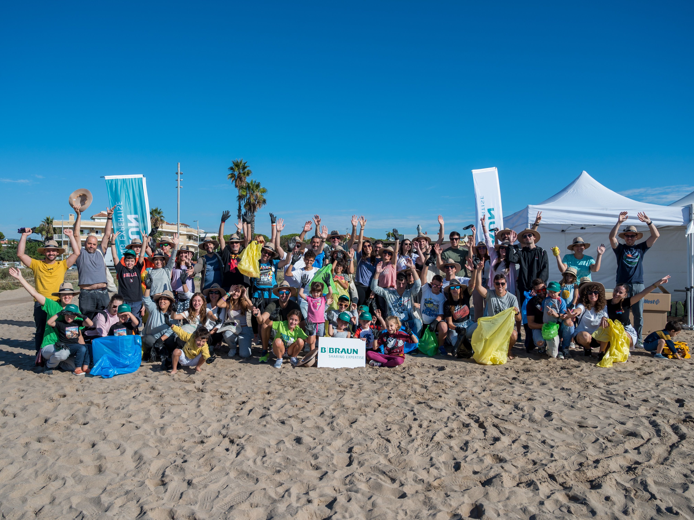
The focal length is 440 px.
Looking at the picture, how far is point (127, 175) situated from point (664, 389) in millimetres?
9458

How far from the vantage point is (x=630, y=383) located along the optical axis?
5.08 m

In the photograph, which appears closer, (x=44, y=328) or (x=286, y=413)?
(x=286, y=413)

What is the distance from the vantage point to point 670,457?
329 centimetres

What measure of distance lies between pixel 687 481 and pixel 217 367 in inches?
193

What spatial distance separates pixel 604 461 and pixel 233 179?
29.7 meters

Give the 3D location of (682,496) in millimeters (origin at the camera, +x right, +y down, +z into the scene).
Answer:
(2111, 1488, 2793)

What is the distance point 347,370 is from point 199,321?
2183mm

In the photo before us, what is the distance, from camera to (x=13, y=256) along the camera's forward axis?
4613 cm

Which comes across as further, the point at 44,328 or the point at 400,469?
the point at 44,328

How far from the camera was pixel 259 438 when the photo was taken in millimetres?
3654

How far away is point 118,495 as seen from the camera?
2819 mm

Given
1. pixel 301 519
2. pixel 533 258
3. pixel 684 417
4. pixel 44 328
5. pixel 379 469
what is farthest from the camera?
pixel 533 258

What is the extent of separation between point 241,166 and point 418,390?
27.8 metres

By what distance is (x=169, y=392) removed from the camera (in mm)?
4769

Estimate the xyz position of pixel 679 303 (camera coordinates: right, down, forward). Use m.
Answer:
(7.85, 1.03, 10.50)

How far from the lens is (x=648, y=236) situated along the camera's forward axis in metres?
11.0

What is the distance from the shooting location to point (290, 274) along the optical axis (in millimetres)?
6514

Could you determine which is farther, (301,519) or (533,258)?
(533,258)

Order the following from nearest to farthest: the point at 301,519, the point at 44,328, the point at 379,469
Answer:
1. the point at 301,519
2. the point at 379,469
3. the point at 44,328

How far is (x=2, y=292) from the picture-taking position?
1804cm

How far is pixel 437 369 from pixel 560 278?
8.03 m

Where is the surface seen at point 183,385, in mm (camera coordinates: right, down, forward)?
(-1883, 1446, 5008)
